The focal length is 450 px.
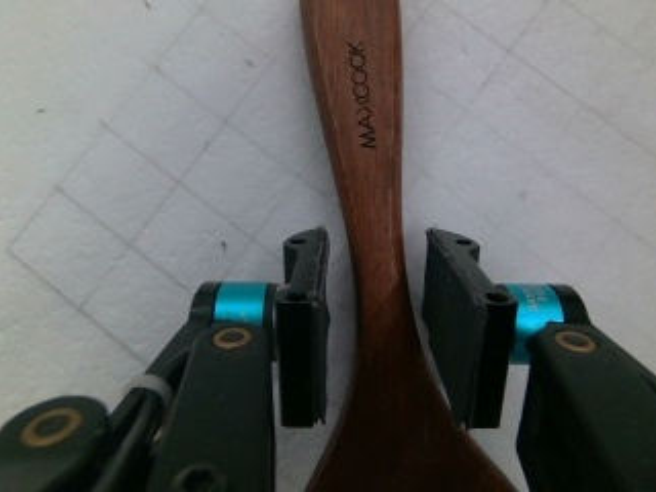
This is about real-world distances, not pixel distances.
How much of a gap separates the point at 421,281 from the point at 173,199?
0.210 feet

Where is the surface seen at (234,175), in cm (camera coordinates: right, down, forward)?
(-2.3, -1.8, 11.2)

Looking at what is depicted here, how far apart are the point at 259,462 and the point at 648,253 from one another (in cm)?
11.1

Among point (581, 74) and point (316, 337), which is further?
point (581, 74)

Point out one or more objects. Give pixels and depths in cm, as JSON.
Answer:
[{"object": "spoon", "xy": [372, 185], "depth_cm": 8.9}]

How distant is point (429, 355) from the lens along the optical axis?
3.75 inches

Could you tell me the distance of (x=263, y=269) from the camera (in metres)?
0.110

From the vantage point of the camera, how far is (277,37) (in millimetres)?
115

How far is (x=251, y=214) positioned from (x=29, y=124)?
0.062 metres

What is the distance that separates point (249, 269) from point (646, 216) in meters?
0.101

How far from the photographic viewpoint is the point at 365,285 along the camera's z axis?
9.1 cm

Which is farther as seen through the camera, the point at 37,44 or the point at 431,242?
the point at 37,44

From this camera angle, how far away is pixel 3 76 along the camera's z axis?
0.114 metres

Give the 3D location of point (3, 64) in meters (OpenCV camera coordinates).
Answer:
(-0.084, -0.047, 0.115)

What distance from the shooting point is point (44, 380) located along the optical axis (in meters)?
0.108

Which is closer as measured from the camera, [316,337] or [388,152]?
[316,337]

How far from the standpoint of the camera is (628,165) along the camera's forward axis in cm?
11.2

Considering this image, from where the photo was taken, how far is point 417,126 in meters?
0.113
